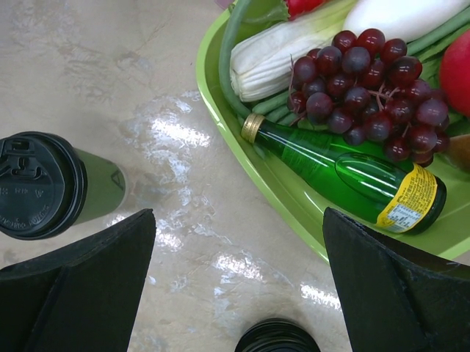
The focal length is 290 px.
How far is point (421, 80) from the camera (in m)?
0.22
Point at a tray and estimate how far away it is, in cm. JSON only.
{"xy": [304, 220], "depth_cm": 25.9}
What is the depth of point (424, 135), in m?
0.21
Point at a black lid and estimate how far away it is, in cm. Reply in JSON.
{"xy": [42, 174], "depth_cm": 22.5}
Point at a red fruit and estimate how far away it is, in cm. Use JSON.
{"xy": [454, 75], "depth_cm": 22.3}
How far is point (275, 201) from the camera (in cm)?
23.9
